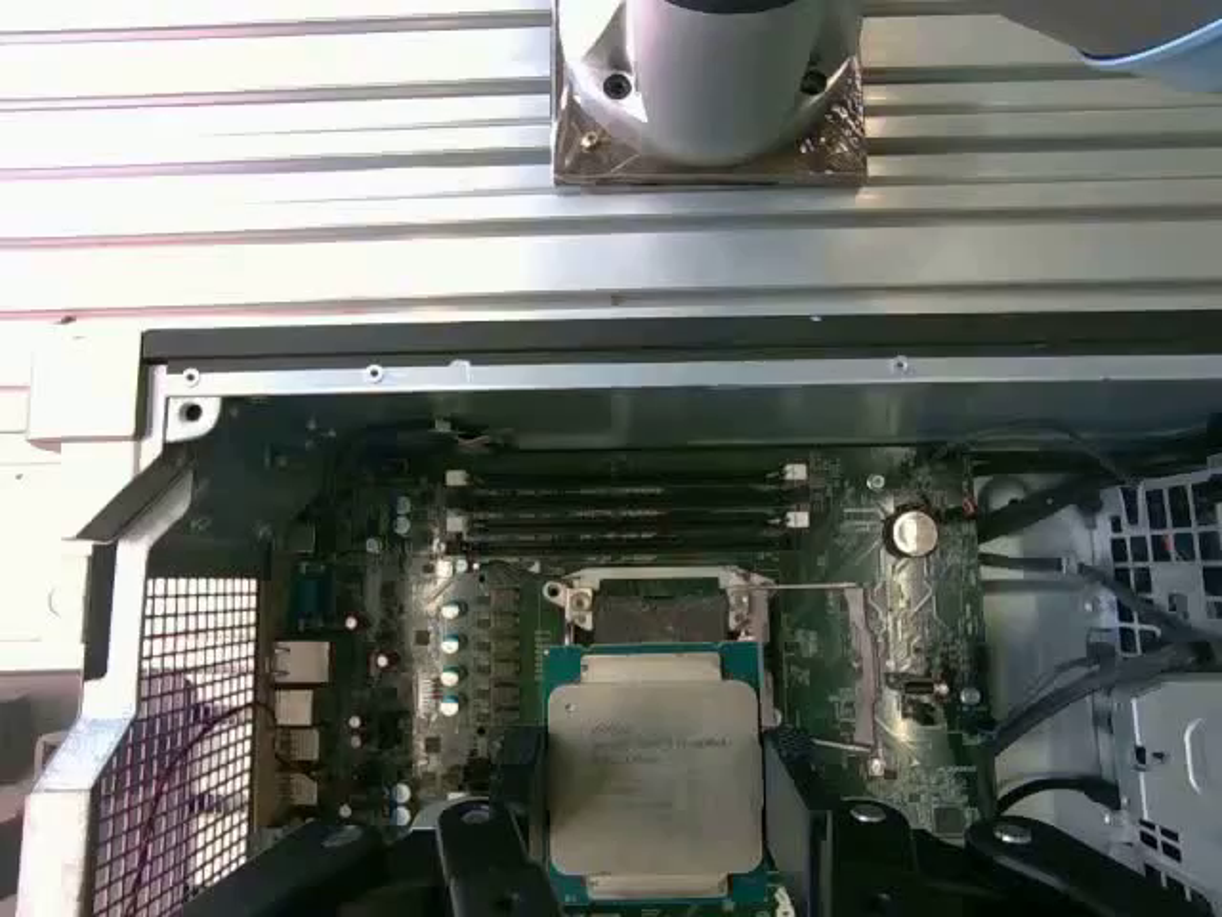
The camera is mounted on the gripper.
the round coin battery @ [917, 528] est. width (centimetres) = 2.4
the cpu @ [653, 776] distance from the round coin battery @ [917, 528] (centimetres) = 22.5
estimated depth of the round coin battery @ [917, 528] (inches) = 13.1
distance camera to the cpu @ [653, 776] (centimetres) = 15.2
